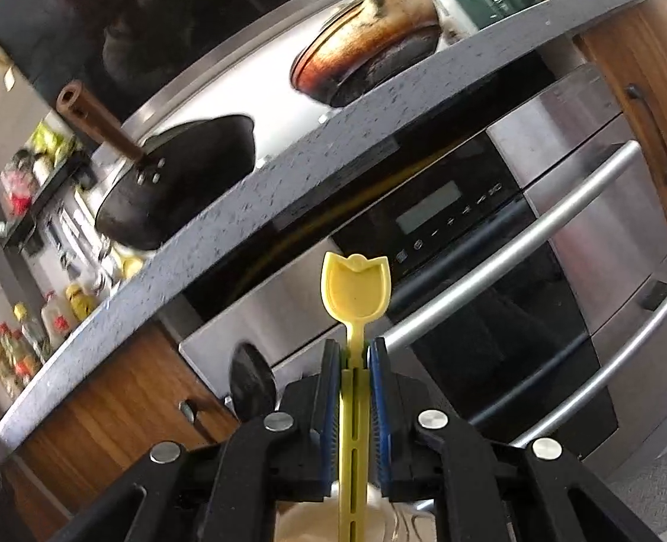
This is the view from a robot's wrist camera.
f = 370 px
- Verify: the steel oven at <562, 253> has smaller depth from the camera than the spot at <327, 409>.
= No
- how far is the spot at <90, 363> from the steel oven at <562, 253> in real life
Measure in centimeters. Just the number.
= 53.8
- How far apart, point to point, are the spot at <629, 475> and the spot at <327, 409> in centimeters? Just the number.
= 62.0
